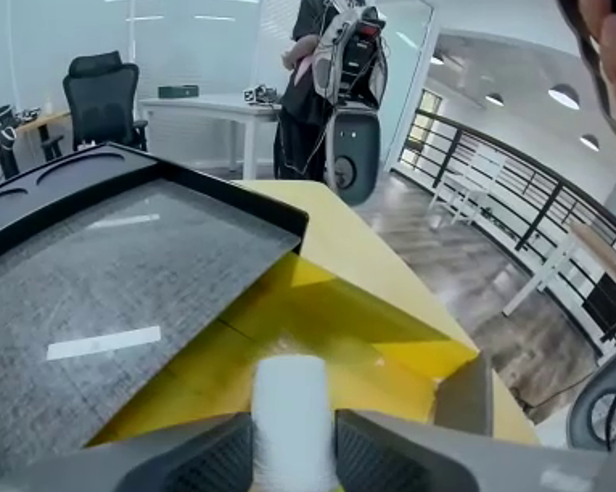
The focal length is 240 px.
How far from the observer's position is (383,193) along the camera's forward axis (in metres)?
2.526

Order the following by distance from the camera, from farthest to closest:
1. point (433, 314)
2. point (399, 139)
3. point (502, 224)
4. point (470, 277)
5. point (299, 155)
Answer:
point (399, 139)
point (502, 224)
point (470, 277)
point (299, 155)
point (433, 314)

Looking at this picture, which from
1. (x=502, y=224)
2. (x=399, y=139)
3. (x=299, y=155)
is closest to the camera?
(x=299, y=155)

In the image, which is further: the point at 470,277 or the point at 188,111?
the point at 470,277

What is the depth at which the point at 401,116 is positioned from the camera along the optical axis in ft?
9.424

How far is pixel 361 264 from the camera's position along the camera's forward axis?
26.0 cm

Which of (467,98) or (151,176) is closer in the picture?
(151,176)

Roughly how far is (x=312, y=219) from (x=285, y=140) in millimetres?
967

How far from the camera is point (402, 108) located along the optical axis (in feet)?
9.253

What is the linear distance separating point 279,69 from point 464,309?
2435 mm

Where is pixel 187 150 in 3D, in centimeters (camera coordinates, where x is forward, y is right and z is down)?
(211.0, -110.6, -93.6)

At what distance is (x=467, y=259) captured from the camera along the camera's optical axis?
180.1 centimetres

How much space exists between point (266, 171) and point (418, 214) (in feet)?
5.042

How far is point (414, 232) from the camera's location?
1952 mm

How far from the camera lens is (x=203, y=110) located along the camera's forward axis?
1.121 metres

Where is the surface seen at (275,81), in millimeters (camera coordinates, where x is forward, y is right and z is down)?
(2118, -272, -1557)

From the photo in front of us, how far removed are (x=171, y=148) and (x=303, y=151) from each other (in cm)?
160.9

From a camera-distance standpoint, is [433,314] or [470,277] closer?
[433,314]

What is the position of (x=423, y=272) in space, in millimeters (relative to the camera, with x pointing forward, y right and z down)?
(1516, 757, 156)

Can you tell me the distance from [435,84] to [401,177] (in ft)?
12.145

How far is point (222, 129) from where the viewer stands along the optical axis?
7.067 feet

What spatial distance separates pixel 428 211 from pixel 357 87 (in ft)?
5.860

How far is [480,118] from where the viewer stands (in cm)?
476.1
